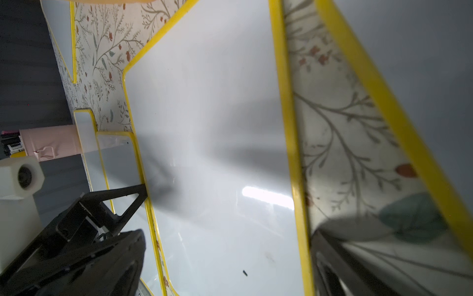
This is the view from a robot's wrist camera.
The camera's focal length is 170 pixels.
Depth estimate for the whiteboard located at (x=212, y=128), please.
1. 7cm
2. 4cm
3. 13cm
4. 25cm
3
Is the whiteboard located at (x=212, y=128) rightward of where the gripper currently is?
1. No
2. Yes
1
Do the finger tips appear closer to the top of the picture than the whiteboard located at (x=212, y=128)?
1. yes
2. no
2
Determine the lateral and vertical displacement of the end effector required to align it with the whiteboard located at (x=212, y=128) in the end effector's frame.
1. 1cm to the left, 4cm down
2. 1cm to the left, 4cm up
2
